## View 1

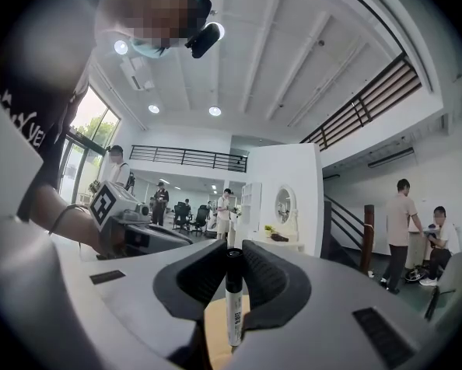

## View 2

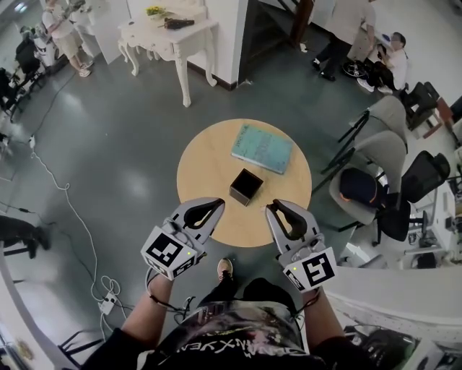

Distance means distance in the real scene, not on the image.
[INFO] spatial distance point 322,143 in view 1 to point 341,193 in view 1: 1.6 meters
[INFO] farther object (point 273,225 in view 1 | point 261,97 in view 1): point 261,97 in view 1
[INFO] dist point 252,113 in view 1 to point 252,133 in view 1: 1.2 meters
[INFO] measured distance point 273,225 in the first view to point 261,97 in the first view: 5.6 meters
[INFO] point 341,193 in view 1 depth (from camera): 2.7 meters
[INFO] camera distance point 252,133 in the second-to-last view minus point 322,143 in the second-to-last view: 3.3 meters
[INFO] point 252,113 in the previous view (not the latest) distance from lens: 5.7 meters
